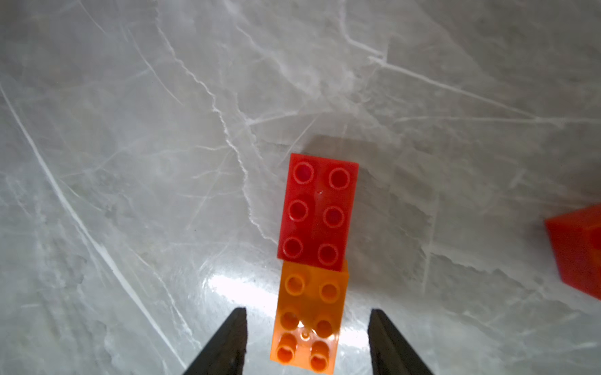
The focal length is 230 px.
What depth does the camera see the spot at pixel (173, 240) at?
Options: 69 millimetres | 138 millimetres
138 millimetres

What depth does the camera see the spot at pixel (301, 354) at?
Options: 109 millimetres | 178 millimetres
109 millimetres

How far into the scene is the spot at pixel (540, 288), counting from the camera?
Options: 111 millimetres | 181 millimetres
111 millimetres

If you stretched a string from the spot at pixel (487, 169) straight to the spot at pixel (173, 240), how long would it be?
Options: 176 millimetres | 95 millimetres
176 millimetres

For this image, is the camera closer to the spot at pixel (119, 195) or not, when compared with the spot at pixel (487, 169)?
Options: No | Yes
No

Checking: how far is the spot at pixel (556, 145) from my camera right now?
Options: 64 millimetres | 181 millimetres | 107 millimetres
107 millimetres

